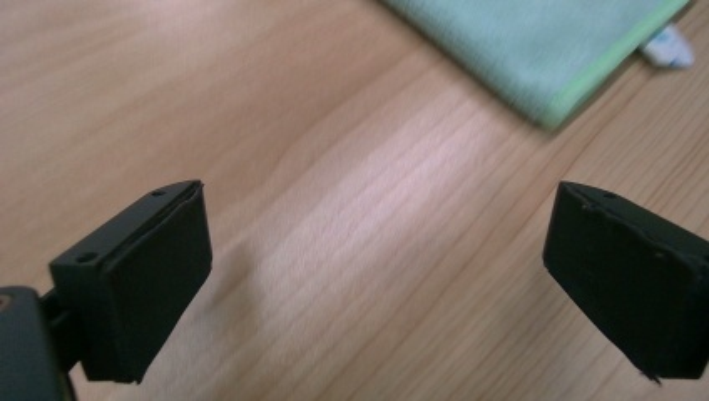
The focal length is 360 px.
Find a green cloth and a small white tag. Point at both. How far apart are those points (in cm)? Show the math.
Green cloth: pixel (542, 47), depth: about 13.5 cm
Small white tag: pixel (666, 50), depth: about 14.3 cm
Difference across the image: about 5.3 cm
Depth difference = 14.3 - 13.5 = 0.8 cm
Straight-line distance = sqrt(difference across the image^2 + depth difference^2) = sqrt(5.3^2 + 0.8^2) = 5.4 cm
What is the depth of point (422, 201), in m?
0.12
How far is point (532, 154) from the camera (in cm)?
12.7
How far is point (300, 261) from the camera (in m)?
0.11
